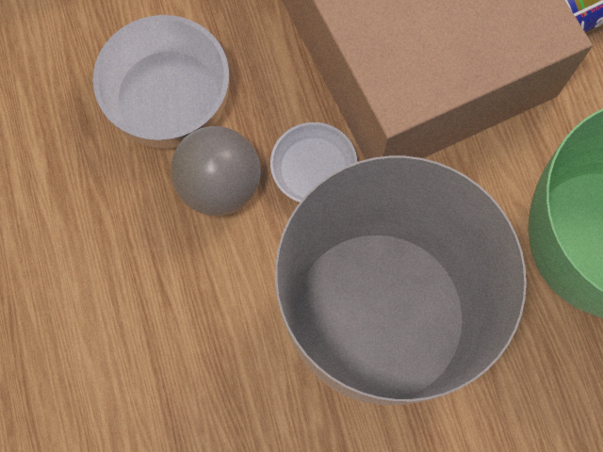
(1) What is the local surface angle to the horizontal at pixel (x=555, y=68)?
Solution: approximately 90°
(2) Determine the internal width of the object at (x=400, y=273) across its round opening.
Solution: approximately 13.3 centimetres
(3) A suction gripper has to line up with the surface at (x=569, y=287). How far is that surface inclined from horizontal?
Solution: approximately 85°
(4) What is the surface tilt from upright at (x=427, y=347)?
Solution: approximately 90°
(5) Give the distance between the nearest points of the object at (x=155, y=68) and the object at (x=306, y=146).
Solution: approximately 4.4 centimetres
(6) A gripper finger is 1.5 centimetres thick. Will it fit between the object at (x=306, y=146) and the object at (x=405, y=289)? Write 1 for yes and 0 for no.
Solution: 1
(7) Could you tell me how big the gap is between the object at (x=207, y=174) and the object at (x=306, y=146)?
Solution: approximately 1.0 centimetres
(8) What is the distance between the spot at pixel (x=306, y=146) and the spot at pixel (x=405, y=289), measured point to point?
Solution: approximately 12.5 centimetres
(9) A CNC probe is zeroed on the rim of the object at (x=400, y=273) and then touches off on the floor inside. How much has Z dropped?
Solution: approximately 13.4 centimetres
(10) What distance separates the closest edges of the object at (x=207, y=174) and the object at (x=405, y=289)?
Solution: approximately 5.4 centimetres
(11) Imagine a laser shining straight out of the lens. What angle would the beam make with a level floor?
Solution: approximately 75°
